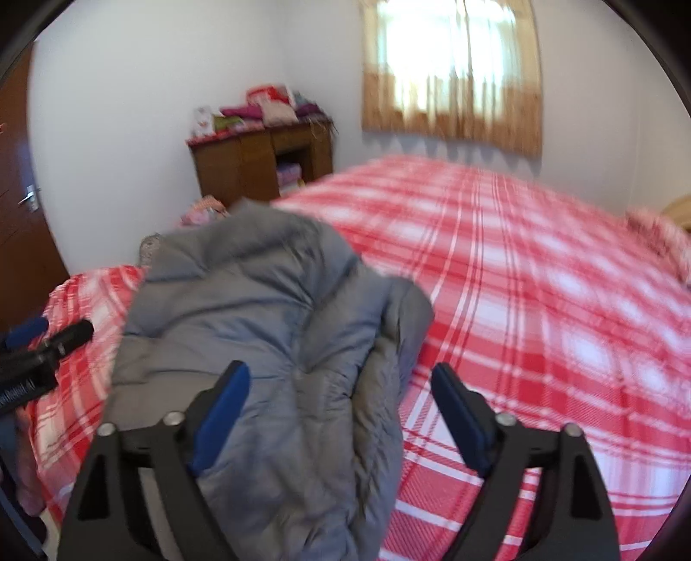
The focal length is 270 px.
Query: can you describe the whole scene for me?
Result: this is a bedroom with a big bed covered in a red and white plaid sheet, and a puffy grey garment or cover lies on the near side of it. behind the bed there's a brown wooden desk piled with colorful items, and a bright window with tan and white curtains. two black gripper fingers with blue pads reach in from the bottom, and there's a brown door on the left.
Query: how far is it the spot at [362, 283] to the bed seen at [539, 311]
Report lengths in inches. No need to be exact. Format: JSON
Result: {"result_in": 11}
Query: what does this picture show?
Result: a gripper in a bedroom, in front of a puffy grey fabric item on a bed with red and white plaid bedding.
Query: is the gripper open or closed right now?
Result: it's open.
